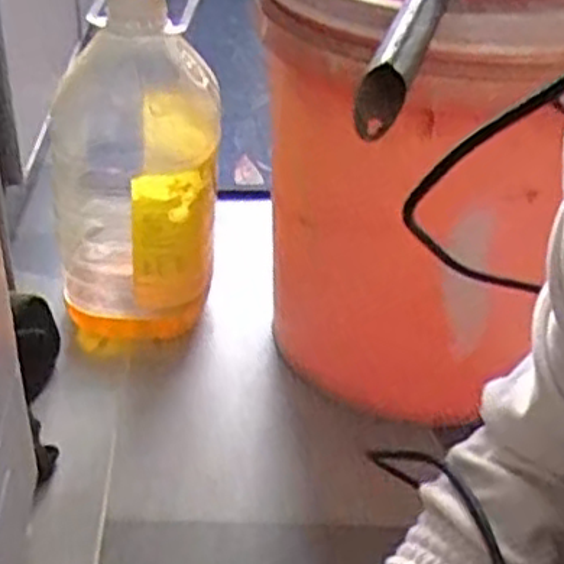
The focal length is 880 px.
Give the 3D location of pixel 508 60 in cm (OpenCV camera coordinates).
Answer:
(14.0, -13.7, 55.0)

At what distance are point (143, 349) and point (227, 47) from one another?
2.295 ft

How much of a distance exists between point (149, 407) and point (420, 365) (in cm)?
24.1

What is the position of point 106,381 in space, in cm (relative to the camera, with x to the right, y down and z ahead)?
(-16.2, 9.1, 81.5)

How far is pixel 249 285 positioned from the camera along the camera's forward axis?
1054 millimetres

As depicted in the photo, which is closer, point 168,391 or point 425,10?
point 425,10

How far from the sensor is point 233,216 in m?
1.015

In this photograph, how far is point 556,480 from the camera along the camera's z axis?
1.293 ft

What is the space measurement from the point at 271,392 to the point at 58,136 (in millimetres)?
301

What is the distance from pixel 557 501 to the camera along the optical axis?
391 millimetres

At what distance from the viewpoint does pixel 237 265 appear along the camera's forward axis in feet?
3.411

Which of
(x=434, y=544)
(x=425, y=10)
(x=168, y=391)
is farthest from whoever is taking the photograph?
(x=168, y=391)

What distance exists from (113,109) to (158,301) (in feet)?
0.599

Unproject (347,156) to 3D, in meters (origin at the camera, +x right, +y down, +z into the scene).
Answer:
(0.051, -0.097, 0.686)

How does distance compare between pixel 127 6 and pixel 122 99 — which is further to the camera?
pixel 122 99

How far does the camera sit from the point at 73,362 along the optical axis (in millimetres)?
831

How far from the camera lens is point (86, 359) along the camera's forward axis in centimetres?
84.2

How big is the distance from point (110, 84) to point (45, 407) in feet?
0.943

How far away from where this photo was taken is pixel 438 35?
0.527 m

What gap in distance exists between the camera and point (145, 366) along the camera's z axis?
32.93 inches

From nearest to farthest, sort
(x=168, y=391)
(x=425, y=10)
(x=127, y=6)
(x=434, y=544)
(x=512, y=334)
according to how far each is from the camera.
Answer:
(x=434, y=544) → (x=425, y=10) → (x=127, y=6) → (x=512, y=334) → (x=168, y=391)

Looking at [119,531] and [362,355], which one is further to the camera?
[362,355]
